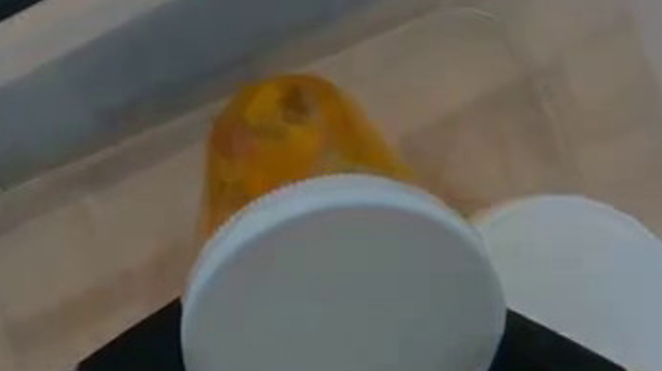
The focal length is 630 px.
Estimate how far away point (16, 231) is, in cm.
17.8
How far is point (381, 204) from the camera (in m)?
0.076
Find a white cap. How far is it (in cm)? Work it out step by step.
Location: (345, 314)
Endpoints: (185, 303), (502, 321)
Size in the image = sqrt((502 - 185)^2 + (321 - 303)^2) = 318 px
Physical size: about 4.2 cm
Distance from the camera = focal length * physical size / size in the image = 630 * 4.2 / 318 = 8.3 cm
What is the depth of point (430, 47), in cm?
16.8
